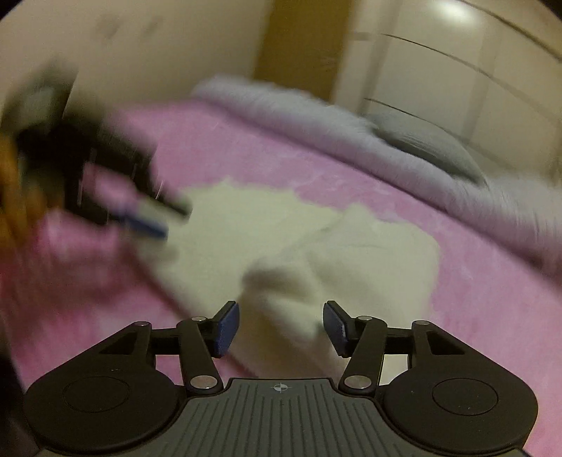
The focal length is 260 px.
Would the point at (399, 55) be farther from the viewpoint than the pink blanket at (474, 281)? Yes.
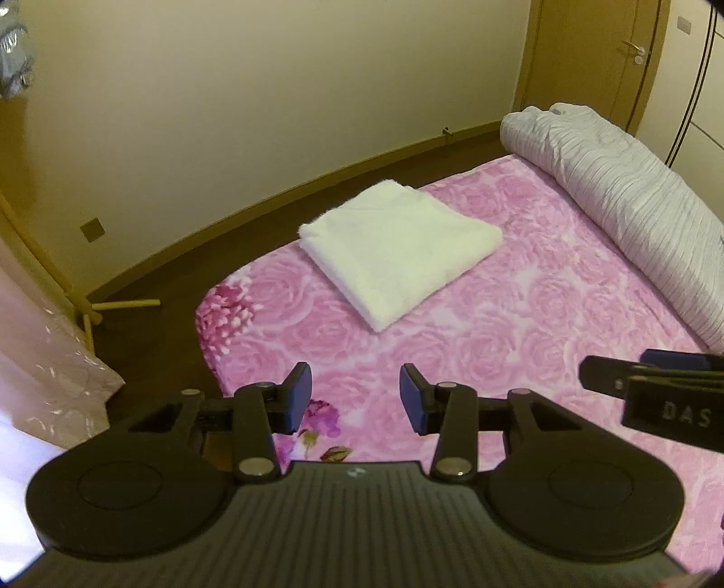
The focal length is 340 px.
Would the wooden door at (602, 59) be farther from the viewpoint than the point at (466, 122)? No.
